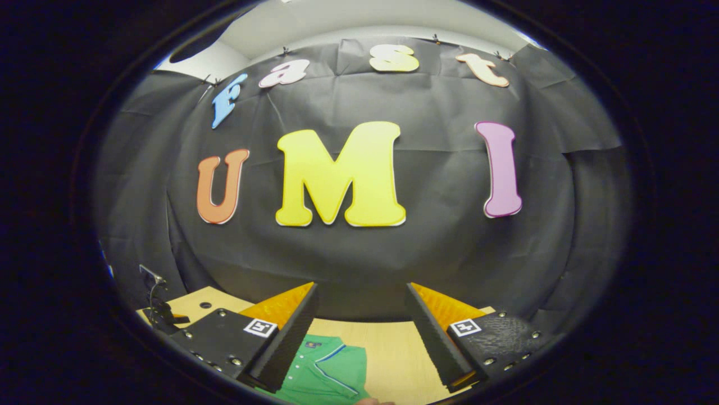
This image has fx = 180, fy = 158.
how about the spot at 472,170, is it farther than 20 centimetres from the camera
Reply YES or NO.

YES

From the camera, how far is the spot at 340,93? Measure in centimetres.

55.1 centimetres

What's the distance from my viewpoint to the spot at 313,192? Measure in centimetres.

49.1 centimetres

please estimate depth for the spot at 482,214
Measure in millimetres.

432 millimetres

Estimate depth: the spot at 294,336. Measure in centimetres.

7.4 centimetres

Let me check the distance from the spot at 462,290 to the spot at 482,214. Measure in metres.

0.272 metres

